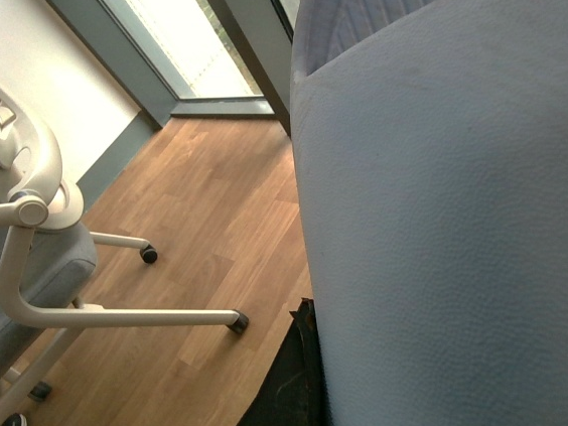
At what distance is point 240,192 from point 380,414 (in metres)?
1.223

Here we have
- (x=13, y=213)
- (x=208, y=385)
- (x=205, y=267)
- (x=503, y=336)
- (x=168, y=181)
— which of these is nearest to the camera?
(x=503, y=336)

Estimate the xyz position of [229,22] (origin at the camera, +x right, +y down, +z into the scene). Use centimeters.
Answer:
(-13.7, -47.4, 101.3)

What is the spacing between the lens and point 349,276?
71 millimetres

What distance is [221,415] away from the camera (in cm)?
81.4

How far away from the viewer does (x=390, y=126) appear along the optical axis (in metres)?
0.067

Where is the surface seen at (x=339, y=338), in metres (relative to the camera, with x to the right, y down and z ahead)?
(0.010, 0.023, 0.072)

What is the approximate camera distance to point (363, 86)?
0.071 metres

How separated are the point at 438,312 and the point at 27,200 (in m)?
0.599

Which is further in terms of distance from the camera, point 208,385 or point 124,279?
point 124,279

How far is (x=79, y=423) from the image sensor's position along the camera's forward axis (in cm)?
98.2

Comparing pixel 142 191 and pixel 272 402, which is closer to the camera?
pixel 272 402

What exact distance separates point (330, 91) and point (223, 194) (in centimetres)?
124.5

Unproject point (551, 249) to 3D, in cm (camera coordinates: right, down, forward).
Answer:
(4.1, 0.6, 6.1)

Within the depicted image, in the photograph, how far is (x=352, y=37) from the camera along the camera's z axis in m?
0.091

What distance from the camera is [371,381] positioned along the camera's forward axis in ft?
0.214

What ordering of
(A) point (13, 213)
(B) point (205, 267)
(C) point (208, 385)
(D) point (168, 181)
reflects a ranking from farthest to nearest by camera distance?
(D) point (168, 181) → (B) point (205, 267) → (C) point (208, 385) → (A) point (13, 213)

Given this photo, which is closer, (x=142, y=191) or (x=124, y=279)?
(x=124, y=279)

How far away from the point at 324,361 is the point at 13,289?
63.6 cm

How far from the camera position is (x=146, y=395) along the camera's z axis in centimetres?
93.7

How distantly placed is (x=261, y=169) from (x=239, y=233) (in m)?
0.250

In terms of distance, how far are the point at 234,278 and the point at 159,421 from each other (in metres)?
0.369

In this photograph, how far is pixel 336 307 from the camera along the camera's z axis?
0.244 feet
